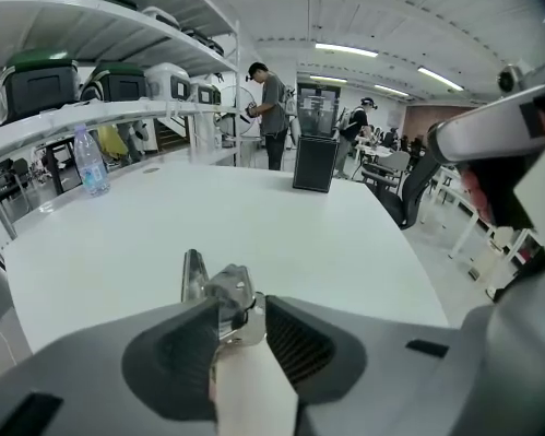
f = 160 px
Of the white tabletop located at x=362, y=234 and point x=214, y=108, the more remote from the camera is point x=214, y=108.
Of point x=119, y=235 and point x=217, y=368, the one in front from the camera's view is point x=217, y=368.
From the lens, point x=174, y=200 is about 30.1 centimetres away.
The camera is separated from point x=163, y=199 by 30.2 centimetres.
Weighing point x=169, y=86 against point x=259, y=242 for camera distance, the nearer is point x=259, y=242.
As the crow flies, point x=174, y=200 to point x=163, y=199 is 2.9 centimetres.
